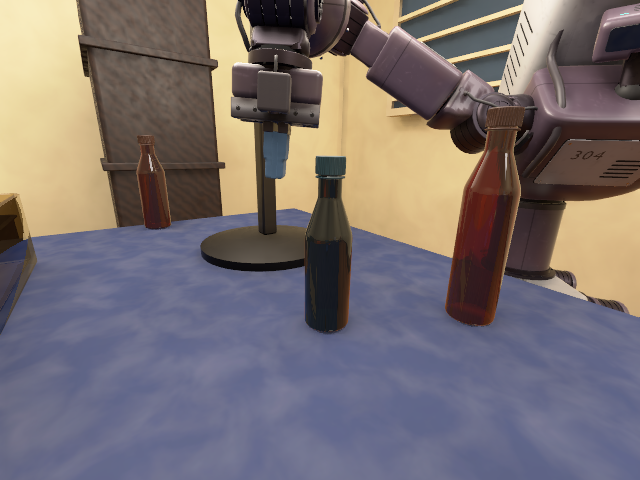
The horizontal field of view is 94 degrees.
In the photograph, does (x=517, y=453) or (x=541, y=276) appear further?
(x=541, y=276)

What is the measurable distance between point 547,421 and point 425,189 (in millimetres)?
2211

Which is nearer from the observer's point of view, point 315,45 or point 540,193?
point 315,45

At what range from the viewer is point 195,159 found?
135.4cm

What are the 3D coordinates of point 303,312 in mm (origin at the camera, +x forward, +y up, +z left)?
(374, -91, 21)

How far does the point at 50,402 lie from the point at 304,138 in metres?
2.703

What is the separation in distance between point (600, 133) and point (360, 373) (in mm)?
663

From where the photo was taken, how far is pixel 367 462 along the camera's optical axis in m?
0.196

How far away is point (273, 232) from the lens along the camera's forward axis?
1.972ft

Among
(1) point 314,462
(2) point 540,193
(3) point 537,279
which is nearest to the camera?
(1) point 314,462

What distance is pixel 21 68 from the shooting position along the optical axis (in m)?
1.612

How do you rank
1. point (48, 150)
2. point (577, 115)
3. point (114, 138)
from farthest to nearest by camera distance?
point (48, 150)
point (114, 138)
point (577, 115)

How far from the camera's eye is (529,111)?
1.993 feet

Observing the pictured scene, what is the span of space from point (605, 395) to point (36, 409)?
1.518ft

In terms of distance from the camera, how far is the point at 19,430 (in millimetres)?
213

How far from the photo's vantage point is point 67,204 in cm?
186.3

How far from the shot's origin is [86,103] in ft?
5.903

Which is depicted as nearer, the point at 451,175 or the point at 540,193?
the point at 540,193

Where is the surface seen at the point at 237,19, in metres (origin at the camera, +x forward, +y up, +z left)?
(0.315, 0.233, 0.087)

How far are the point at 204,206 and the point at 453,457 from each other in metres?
1.421

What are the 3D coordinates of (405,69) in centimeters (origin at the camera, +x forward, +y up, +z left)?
(58.6, 33.6, -16.8)

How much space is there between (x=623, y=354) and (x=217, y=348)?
417 millimetres

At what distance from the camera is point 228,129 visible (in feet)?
7.596
